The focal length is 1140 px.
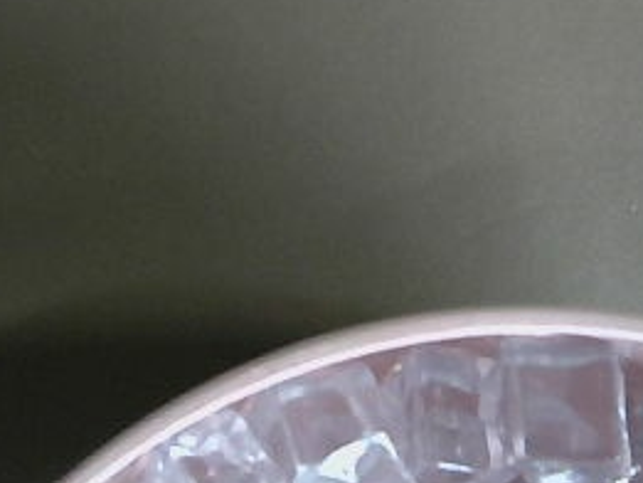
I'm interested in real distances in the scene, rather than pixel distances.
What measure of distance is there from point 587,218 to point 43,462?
0.14 meters

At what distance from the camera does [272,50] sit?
9.98 inches

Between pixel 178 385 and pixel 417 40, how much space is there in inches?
3.75

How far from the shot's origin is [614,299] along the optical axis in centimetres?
26.3

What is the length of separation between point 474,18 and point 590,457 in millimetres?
101

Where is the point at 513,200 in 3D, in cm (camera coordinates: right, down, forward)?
(4.4, -0.9, 26.0)

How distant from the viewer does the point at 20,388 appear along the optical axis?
0.849ft

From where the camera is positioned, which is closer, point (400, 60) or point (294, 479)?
point (294, 479)

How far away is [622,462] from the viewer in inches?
8.24

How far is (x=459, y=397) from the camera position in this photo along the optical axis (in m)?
0.21

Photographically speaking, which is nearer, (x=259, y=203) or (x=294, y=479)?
(x=294, y=479)

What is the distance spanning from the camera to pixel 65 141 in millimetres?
253

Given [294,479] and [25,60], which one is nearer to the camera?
[294,479]

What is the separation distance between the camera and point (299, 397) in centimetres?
20.8

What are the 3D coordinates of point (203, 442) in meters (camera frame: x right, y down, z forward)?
(-0.021, 0.036, 0.203)

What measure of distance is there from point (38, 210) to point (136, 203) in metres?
0.02

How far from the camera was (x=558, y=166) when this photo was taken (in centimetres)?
26.0

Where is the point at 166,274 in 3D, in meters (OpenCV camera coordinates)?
(-0.035, 0.008, 0.258)

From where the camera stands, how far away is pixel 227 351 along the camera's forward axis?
0.26 metres

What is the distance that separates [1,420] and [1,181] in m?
0.06

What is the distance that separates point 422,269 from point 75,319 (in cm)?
8.0
